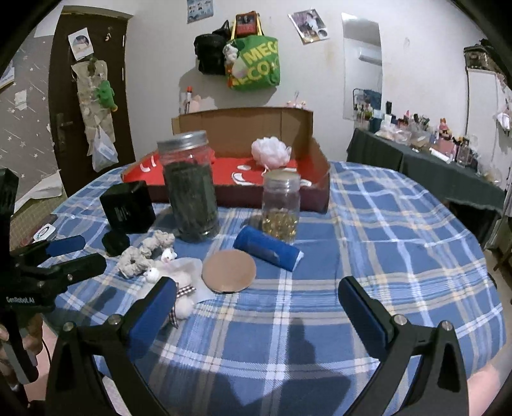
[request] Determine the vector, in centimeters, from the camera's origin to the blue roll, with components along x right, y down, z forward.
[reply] -0.3, 2.2, 21.4
